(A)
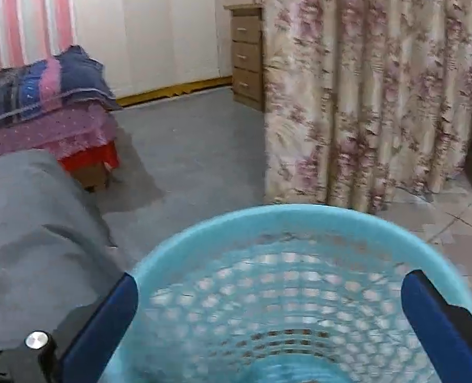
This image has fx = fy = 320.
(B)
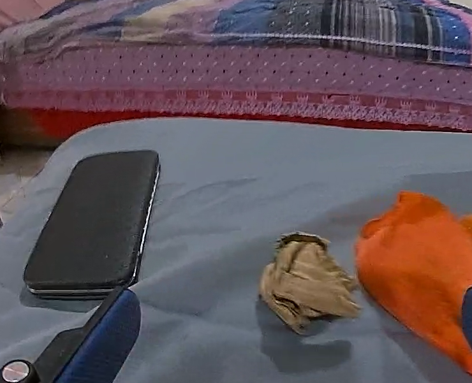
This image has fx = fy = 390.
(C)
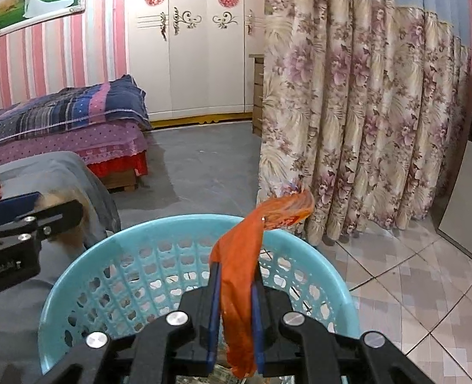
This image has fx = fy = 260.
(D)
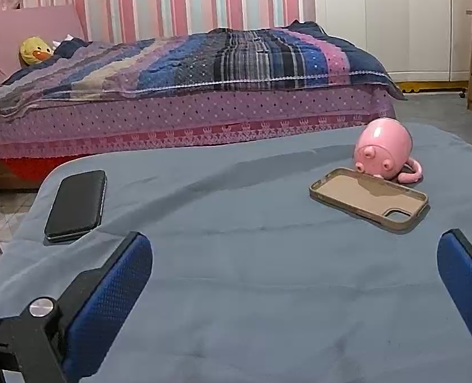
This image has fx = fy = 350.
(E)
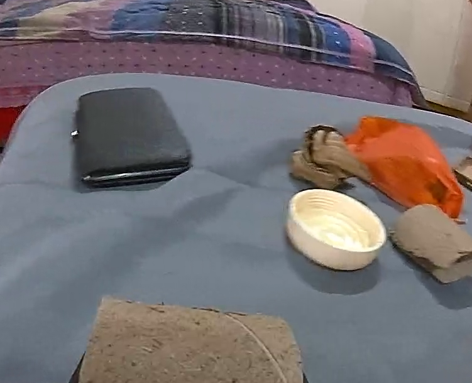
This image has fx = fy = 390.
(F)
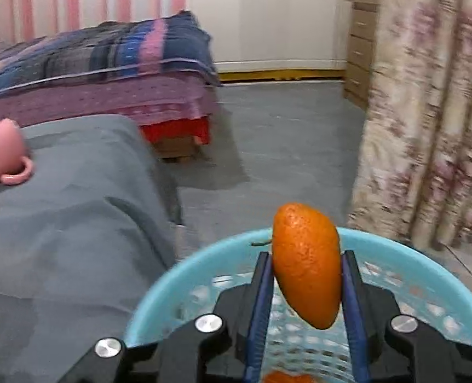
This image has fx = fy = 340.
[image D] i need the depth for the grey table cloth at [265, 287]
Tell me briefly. About 326 millimetres from the camera.
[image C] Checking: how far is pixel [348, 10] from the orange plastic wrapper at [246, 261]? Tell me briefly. It's about 788 millimetres.
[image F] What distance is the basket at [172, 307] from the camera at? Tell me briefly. Approximately 247 millimetres.
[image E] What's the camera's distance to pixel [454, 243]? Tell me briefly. About 216 millimetres from the camera.
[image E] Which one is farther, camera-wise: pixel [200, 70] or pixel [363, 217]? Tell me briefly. Pixel [200, 70], by depth.
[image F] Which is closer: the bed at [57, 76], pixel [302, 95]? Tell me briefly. Closer: the bed at [57, 76]
